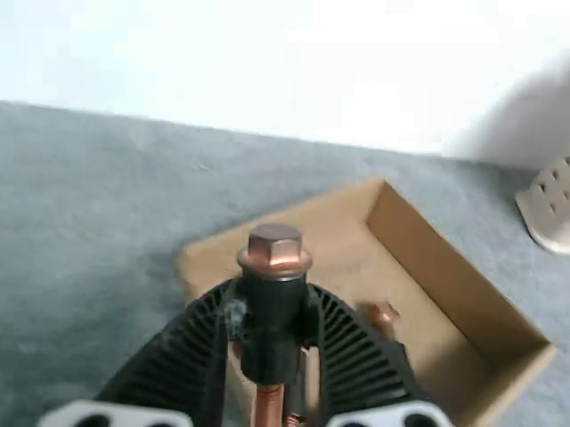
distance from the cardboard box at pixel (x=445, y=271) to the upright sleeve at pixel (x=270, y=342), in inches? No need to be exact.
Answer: Approximately 8 inches.
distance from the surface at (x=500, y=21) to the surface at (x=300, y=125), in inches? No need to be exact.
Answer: Approximately 7 inches.
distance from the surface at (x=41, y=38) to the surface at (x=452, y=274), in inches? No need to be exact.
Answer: Approximately 14 inches.
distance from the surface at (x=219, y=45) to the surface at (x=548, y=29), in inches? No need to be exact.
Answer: Approximately 10 inches.
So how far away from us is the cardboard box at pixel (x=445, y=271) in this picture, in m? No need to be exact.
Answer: About 0.27 metres.
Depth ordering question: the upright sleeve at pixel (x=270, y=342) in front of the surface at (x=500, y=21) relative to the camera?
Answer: yep
